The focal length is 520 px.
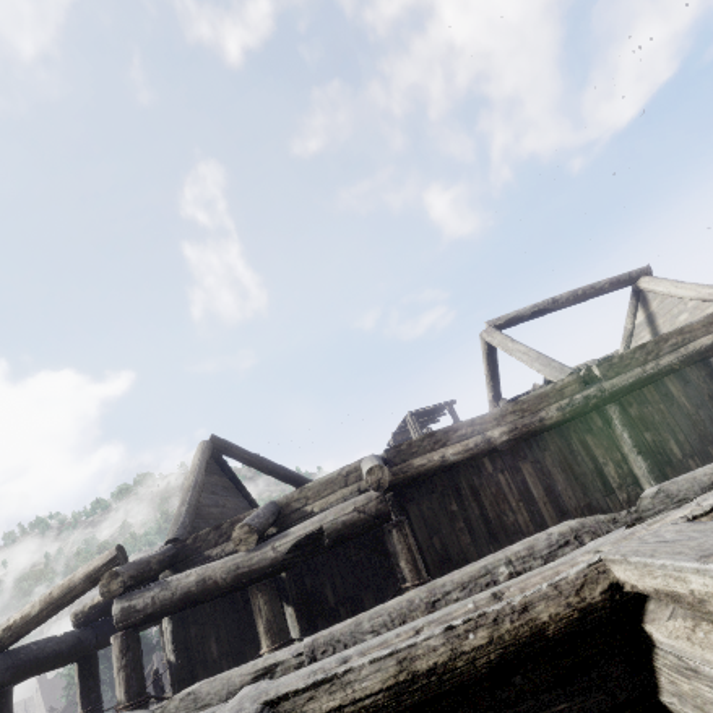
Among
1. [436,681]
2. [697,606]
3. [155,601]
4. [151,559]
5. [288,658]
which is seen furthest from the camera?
[151,559]

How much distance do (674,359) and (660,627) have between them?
9794mm

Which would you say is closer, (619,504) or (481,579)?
(481,579)

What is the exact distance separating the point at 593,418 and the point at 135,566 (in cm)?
889

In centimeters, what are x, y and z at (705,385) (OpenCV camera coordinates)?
(695, 64, 1010)

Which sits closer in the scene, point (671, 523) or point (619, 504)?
point (671, 523)

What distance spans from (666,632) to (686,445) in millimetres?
9338

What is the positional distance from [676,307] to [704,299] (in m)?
1.42

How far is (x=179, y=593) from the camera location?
25.1ft

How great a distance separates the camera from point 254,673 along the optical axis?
13.4ft

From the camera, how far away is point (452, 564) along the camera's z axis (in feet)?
30.8

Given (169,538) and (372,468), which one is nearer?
(372,468)

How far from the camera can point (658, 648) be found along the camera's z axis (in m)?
2.05

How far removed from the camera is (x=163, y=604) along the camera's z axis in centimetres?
761

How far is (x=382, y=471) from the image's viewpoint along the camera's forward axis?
7.90m

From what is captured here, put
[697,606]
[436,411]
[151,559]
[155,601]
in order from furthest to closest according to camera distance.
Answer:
[436,411], [151,559], [155,601], [697,606]

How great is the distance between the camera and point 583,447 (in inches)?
392

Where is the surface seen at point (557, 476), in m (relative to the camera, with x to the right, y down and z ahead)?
(3.94, 2.40, 9.80)

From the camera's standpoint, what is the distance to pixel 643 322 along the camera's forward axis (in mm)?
15954

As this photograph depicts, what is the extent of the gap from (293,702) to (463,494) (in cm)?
820

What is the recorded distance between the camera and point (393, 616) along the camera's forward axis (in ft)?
13.6

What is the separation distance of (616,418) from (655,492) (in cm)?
607

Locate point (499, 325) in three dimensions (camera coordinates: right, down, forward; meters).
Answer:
(4.38, -0.83, 15.94)
